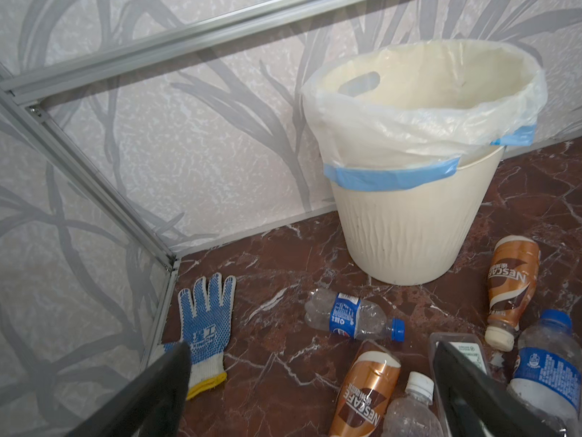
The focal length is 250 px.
Measured left/right from the fingertips, the white-capped bottle @ [411, 419] sits 12cm right.
The left-right offset of the blue-labelled bottle @ [338, 313] with respect to the end effector is 5cm right.
The fingertips would draw even with the blue-labelled bottle @ [338, 313] after a forward move of 22cm.
